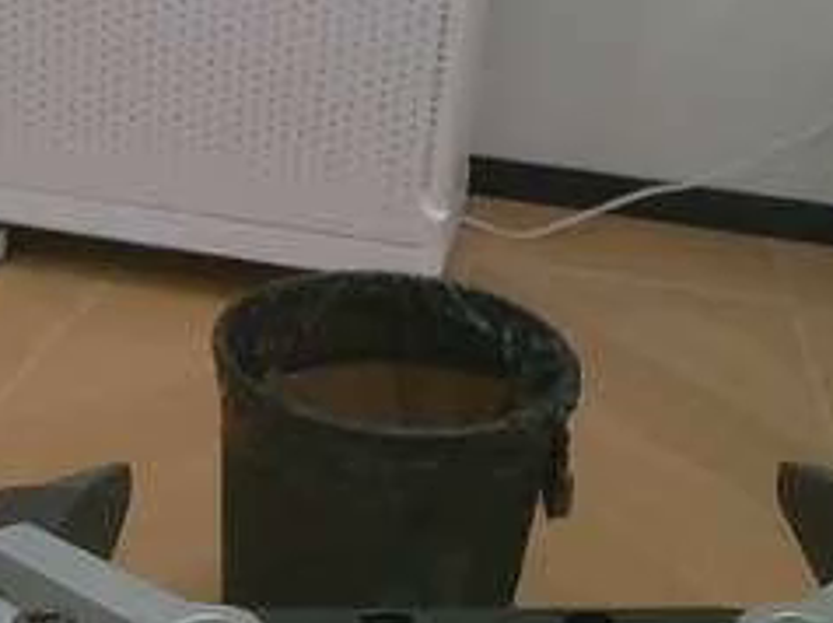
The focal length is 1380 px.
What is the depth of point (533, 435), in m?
0.793
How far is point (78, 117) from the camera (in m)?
1.501
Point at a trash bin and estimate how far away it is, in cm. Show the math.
Position in the image: (393, 435)
Opposite edges: (222, 441), (568, 441)
Span in the image = 568 − 222 = 346 px
True span ≈ 20.6 cm
Distance from the camera = focal length × true span ÷ span in the image = 1380 × 20.6 ÷ 346 = 82.2 cm
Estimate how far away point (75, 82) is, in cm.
149.0
